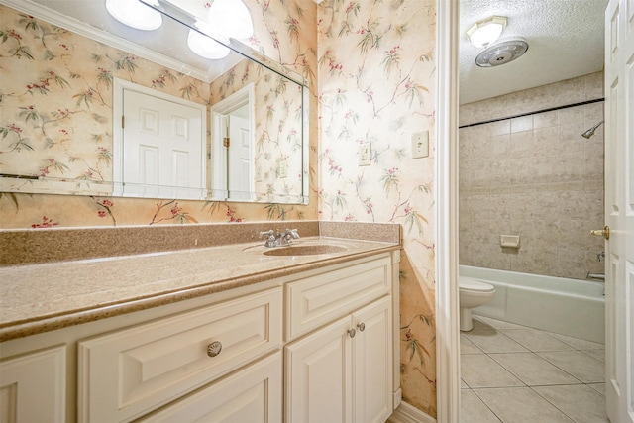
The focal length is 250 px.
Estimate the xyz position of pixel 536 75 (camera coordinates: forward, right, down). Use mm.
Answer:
(2326, 2035, -1259)

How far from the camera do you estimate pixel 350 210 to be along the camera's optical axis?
1401mm

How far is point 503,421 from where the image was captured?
1192 mm

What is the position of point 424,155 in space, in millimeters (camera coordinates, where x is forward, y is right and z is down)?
(1120, 480, -252)

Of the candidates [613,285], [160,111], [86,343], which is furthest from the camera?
[613,285]

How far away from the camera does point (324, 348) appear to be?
0.78m

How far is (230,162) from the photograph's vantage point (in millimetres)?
1153

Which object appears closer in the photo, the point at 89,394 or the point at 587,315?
the point at 89,394

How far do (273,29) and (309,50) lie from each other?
27 centimetres

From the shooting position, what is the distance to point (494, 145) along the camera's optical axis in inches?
110

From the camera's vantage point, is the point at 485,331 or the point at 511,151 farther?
the point at 511,151

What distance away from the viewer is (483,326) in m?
2.19

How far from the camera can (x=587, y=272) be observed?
2.23 m

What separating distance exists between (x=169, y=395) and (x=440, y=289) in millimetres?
1002

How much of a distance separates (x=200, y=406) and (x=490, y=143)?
11.2 feet

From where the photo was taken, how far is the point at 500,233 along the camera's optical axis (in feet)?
8.91

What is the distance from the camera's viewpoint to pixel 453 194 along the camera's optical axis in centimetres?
105

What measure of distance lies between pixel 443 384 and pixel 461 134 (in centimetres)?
287

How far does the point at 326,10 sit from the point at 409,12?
0.60 m

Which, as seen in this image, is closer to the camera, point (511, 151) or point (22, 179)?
point (22, 179)

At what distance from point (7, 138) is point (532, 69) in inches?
131

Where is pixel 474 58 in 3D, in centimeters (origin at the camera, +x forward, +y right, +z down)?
(208, 130, -127)

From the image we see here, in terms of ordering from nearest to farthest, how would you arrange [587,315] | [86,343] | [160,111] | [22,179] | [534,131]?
[86,343] < [22,179] < [160,111] < [587,315] < [534,131]
